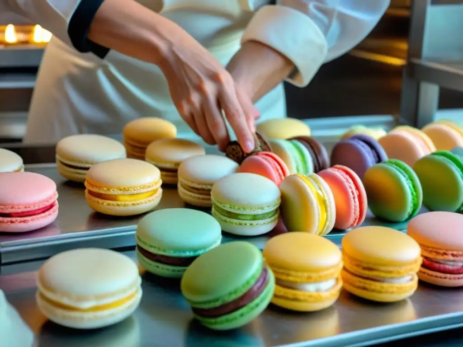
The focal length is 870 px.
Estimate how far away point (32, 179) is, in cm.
53.6
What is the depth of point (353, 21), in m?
0.722
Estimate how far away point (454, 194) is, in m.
0.575
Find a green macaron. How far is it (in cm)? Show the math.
Pixel: (228, 285)
Edge pixels: (192, 308), (264, 263)
Apparent size = √((264 − 192)² + (308 − 263)²) = 85 px
Actual size ≈ 4.2 cm
Distance = focal length × actual size ÷ apparent size = 870 × 4.2 ÷ 85 = 43.0 cm
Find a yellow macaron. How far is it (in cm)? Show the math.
Pixel: (380, 264)
Edge pixels: (342, 246), (417, 281)
Apparent size = √((417 − 342)² + (281 − 246)²) = 83 px
Actual size ≈ 4.5 cm
Distance = focal length × actual size ÷ apparent size = 870 × 4.5 ÷ 83 = 47.2 cm
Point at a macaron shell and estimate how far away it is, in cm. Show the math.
Pixel: (381, 246)
Edge pixels: (342, 241), (420, 252)
Apparent size = √((420 − 342)² + (252 − 241)²) = 79 px
Actual size ≈ 4.3 cm
Distance = focal length × actual size ÷ apparent size = 870 × 4.3 ÷ 79 = 47.4 cm
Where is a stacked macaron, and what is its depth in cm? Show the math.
Pixel: (174, 239)
Edge pixels: (136, 254), (218, 223)
Apparent size = √((218 − 136)² + (254 − 223)²) = 88 px
Actual size ≈ 4.8 cm
Distance = focal length × actual size ÷ apparent size = 870 × 4.8 ÷ 88 = 47.5 cm
